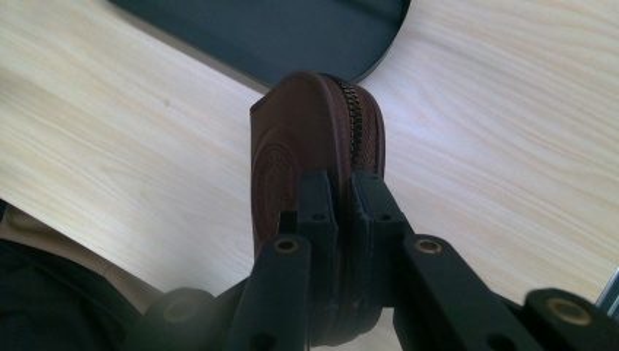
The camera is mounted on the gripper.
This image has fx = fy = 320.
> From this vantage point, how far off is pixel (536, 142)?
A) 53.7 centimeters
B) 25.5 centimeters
B) 25.5 centimeters
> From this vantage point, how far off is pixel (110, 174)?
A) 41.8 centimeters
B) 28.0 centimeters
B) 28.0 centimeters
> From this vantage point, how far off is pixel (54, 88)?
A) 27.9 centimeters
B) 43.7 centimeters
A) 27.9 centimeters
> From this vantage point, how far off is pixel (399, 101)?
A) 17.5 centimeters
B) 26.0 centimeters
B) 26.0 centimeters
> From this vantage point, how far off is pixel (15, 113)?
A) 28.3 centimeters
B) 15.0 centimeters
A) 28.3 centimeters
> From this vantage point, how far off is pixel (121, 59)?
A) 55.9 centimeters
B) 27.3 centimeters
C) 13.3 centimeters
B) 27.3 centimeters
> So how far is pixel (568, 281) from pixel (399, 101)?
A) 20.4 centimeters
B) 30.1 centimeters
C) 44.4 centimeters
A) 20.4 centimeters
